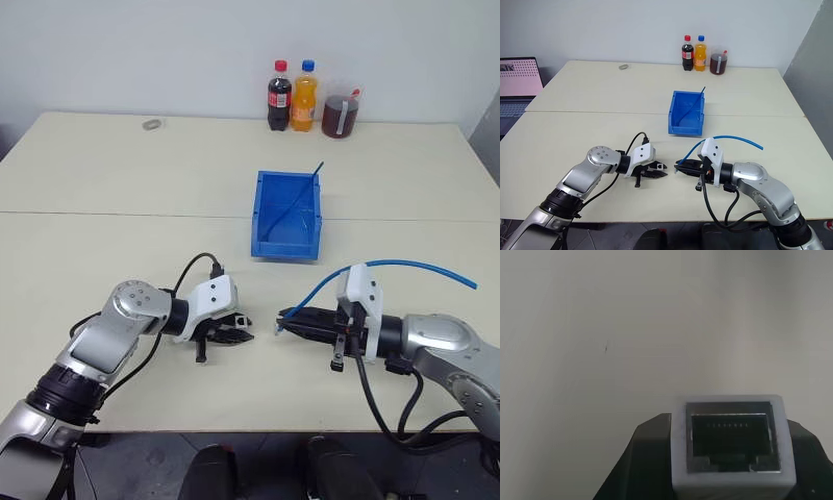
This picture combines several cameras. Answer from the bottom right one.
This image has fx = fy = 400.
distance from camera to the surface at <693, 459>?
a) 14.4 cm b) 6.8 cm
b

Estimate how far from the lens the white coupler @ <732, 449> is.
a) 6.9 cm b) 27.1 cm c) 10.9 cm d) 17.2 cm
a

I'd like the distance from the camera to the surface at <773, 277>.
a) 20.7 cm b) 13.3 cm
b

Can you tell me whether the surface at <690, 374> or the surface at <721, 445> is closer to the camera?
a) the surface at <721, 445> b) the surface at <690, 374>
a

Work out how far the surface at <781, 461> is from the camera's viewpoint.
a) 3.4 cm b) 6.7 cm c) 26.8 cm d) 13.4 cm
b

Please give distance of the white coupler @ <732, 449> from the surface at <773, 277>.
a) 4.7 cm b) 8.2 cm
b

